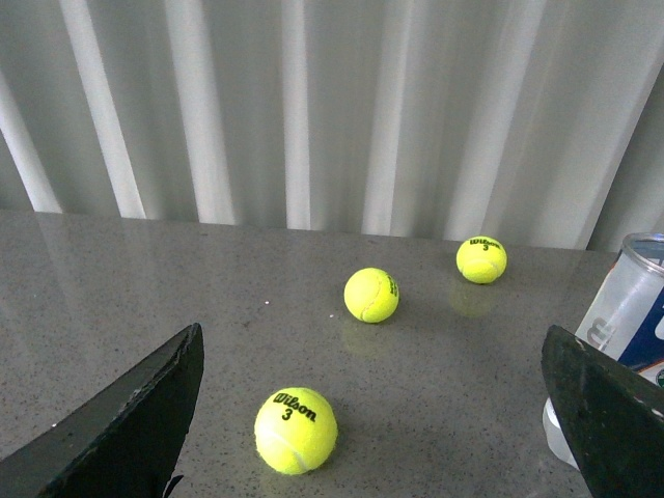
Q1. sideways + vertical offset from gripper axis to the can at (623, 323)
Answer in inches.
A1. Right by 8.0 inches, down by 4.8 inches.

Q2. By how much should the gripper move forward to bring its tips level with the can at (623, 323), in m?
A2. 0.155 meters.

